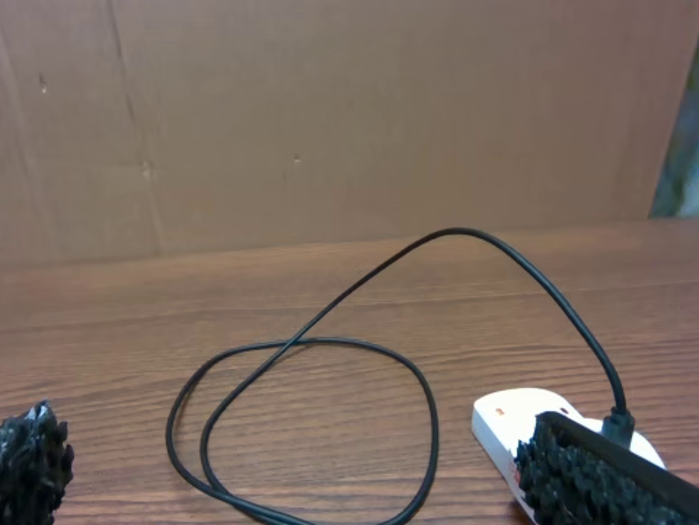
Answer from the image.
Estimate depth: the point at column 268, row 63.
54.0 cm
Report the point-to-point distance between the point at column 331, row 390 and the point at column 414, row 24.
41.6 cm
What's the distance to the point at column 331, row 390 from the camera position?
37.5 cm
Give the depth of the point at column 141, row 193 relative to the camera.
58.3 cm
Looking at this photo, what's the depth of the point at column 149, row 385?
38.0 cm
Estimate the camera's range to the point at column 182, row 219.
60.3 cm
